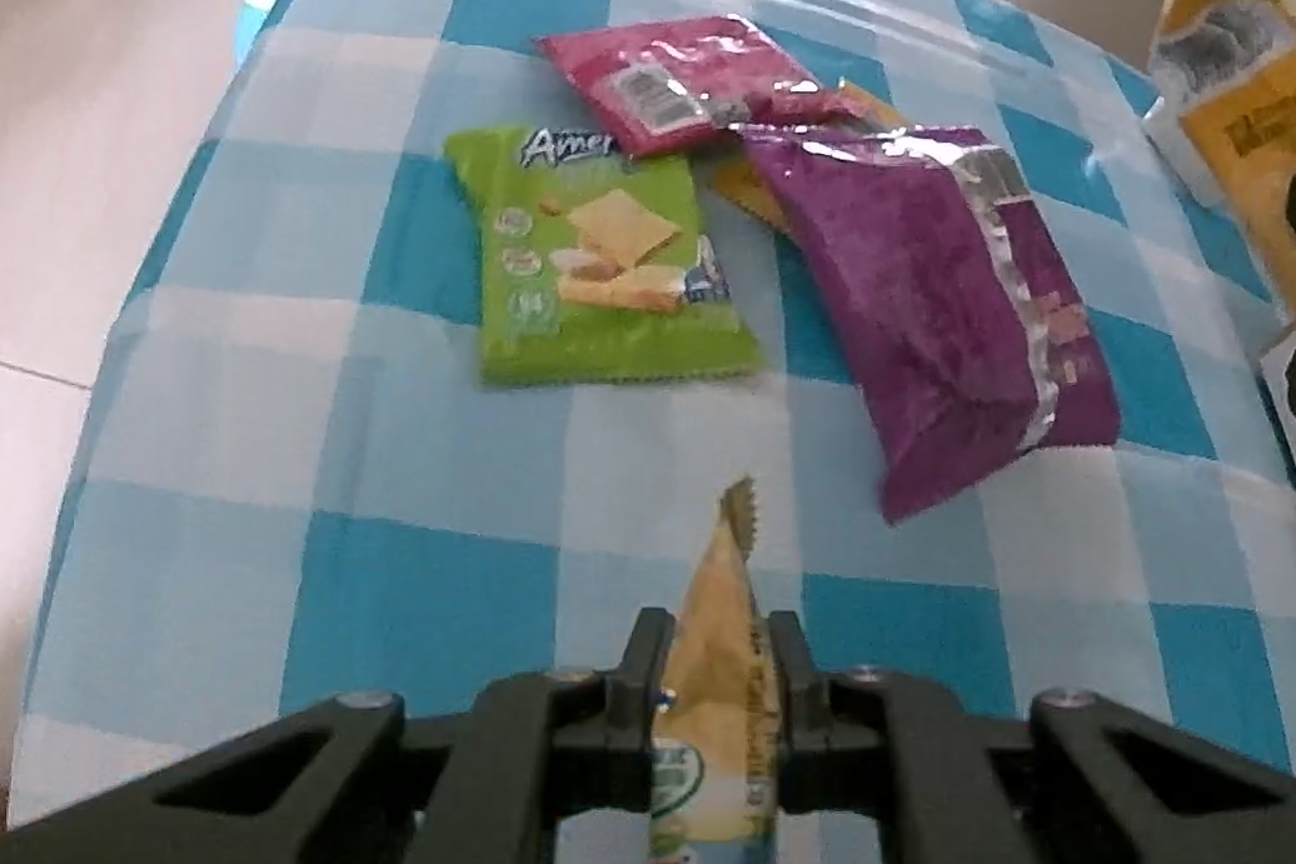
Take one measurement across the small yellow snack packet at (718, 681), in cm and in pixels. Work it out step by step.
Physical size ≈ 1.5 cm
Edge pixels: (661, 680), (777, 684)
Apparent size = √((777 - 661)² + (684 - 680)²) = 116 px
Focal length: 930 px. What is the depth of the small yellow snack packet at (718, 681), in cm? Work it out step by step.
Depth = focal length × physical size / apparent size = 930 × 1.5 / 116 = 12.0 cm
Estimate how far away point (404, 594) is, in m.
0.181
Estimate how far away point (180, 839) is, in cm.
6.0
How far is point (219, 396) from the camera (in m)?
0.190
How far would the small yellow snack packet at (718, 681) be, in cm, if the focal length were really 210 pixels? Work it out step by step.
Depth = focal length × physical size / apparent size = 210 × 1.5 / 116 = 2.7 cm
